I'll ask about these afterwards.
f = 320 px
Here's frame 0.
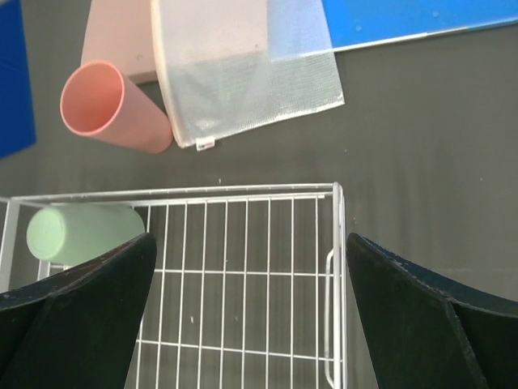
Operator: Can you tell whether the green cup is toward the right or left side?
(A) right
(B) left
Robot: (B)
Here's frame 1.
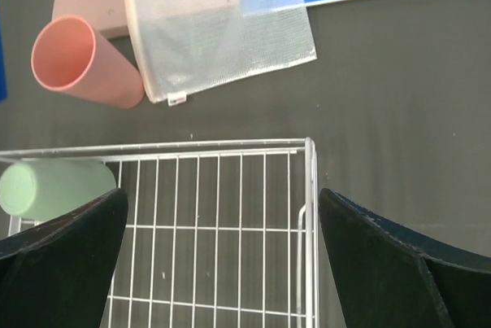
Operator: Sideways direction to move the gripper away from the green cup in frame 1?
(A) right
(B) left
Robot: (A)
